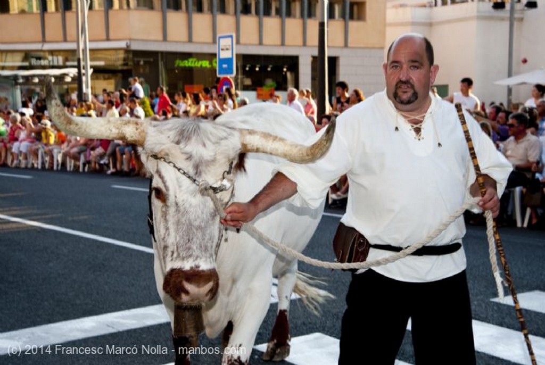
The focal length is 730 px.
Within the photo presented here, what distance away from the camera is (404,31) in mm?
48000

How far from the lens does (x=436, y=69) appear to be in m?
3.90

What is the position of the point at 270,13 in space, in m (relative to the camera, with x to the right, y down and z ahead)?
(-0.11, -10.36, 44.84)

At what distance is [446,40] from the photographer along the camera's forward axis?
45531 mm

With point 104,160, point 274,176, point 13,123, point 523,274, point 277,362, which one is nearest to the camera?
point 274,176

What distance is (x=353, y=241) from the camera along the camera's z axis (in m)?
3.72

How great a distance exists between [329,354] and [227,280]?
130 cm

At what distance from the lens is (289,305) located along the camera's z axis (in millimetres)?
5711

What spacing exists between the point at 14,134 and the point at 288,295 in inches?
769

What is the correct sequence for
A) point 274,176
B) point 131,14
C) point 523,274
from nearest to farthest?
1. point 274,176
2. point 523,274
3. point 131,14

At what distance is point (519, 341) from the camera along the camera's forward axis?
18.1ft

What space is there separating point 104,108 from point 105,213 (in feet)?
30.4

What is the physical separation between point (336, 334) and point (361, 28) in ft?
139

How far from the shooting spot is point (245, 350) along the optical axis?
4.38 metres

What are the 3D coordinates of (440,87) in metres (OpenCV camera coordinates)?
(9.51, -5.36, 41.28)

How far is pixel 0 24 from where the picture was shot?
143 feet

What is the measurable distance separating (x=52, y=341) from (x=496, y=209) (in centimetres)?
354

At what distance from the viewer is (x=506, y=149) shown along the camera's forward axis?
11102 millimetres

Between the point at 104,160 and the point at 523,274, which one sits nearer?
the point at 523,274

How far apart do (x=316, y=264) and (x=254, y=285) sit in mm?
802

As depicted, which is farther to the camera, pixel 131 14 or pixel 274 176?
pixel 131 14

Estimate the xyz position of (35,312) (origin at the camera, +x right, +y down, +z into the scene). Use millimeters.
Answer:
(-2056, 1126, 6355)

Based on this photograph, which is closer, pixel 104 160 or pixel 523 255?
pixel 523 255
